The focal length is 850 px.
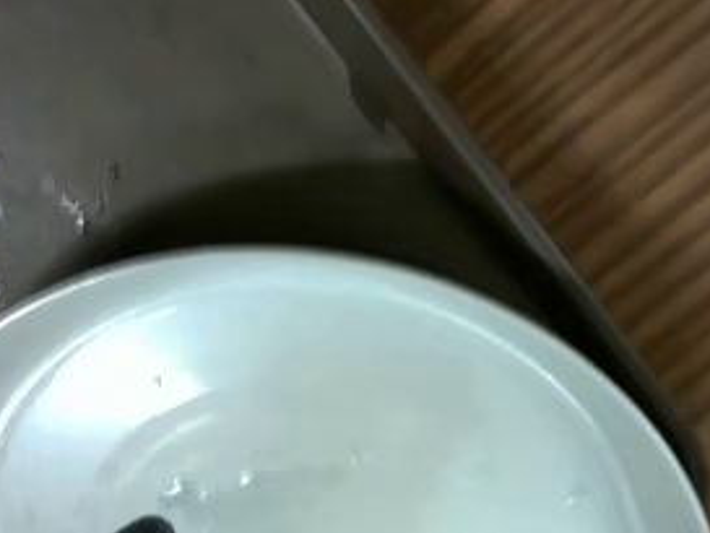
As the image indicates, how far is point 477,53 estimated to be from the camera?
15.5 centimetres

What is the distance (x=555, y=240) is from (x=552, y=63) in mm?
36

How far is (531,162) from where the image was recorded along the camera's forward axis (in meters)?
0.16

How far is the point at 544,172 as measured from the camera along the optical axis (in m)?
0.16

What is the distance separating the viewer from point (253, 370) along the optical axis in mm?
182

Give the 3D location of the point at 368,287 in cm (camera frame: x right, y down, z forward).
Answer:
(0.3, 0.4, 16.5)

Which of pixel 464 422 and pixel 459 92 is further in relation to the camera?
pixel 464 422

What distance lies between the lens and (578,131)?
0.16 meters

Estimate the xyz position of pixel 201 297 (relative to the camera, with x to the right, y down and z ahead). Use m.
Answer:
(-0.029, 0.006, 0.175)

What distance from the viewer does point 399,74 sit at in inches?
6.19

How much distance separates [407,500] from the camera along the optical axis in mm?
191

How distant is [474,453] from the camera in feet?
0.60

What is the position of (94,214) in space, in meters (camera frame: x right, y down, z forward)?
(-0.050, -0.010, 0.178)

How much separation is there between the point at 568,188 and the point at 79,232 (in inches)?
3.86

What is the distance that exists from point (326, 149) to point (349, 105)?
0.033 ft

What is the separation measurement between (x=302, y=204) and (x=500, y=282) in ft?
0.14

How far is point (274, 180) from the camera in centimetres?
17.0

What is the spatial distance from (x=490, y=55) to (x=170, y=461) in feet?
0.36

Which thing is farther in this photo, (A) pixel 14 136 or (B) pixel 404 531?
(B) pixel 404 531

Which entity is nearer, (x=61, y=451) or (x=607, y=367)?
(x=607, y=367)

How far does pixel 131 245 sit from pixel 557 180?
87 mm
